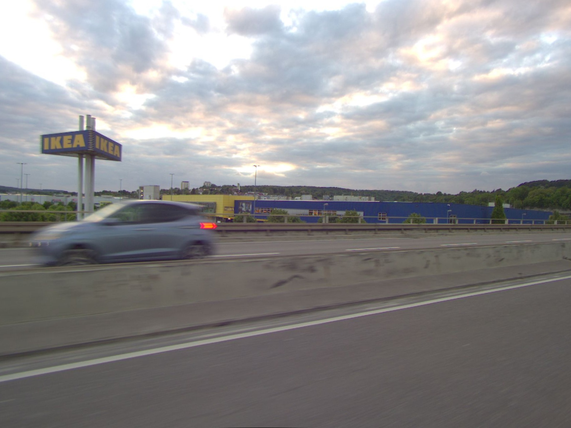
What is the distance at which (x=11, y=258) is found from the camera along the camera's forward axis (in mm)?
8516

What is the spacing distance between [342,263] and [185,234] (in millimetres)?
3418

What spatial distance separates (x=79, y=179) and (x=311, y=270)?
61.8m

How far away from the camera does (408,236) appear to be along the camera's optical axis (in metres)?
21.8

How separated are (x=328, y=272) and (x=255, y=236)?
8.64ft

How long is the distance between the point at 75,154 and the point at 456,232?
62.3 metres

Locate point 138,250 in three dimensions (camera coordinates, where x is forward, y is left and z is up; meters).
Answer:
(7.08, 3.03, -0.72)

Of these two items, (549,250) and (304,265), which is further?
(549,250)

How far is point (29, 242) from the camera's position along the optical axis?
1105cm

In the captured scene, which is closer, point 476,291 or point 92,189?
point 476,291

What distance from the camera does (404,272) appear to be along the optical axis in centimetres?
782

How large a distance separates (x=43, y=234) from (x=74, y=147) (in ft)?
168

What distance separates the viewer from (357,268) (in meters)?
7.04

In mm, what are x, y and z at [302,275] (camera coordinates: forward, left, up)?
(6267, -303, -1061)

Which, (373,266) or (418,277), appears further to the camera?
(418,277)

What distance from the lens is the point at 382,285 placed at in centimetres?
705

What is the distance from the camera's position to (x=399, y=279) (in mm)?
7674

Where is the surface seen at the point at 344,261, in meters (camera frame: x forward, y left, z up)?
(6.90, -1.13, -0.89)

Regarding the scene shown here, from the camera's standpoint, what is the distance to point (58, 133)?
56.5m

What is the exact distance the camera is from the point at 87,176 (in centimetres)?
5635

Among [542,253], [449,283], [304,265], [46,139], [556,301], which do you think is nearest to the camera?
[304,265]

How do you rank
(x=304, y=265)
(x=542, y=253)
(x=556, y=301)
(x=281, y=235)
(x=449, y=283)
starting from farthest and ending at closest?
1. (x=281, y=235)
2. (x=542, y=253)
3. (x=449, y=283)
4. (x=556, y=301)
5. (x=304, y=265)

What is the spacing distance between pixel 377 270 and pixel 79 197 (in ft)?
202
